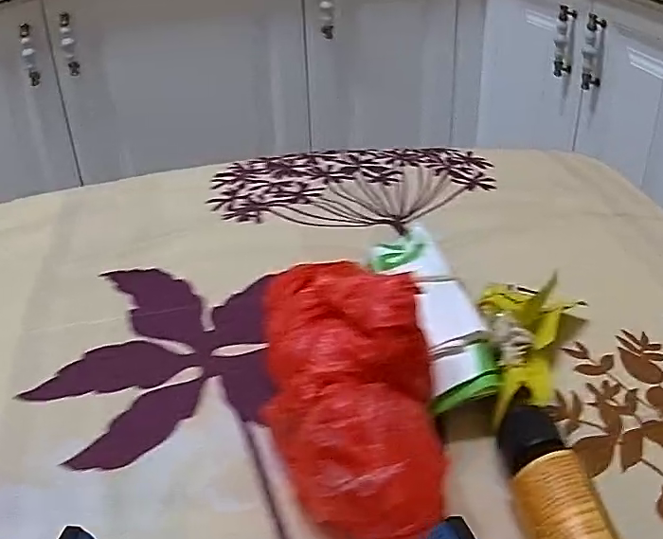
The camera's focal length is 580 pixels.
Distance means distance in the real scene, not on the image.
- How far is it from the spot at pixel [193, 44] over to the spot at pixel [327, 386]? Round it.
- 0.95 m
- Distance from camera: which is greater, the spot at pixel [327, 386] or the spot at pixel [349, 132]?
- the spot at pixel [349, 132]
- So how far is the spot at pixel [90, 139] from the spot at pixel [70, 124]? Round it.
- 0.05 m
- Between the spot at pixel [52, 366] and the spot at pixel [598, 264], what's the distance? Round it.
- 0.25 m
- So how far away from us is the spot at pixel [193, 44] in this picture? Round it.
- 0.96 m
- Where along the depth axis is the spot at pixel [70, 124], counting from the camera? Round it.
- 0.97 m
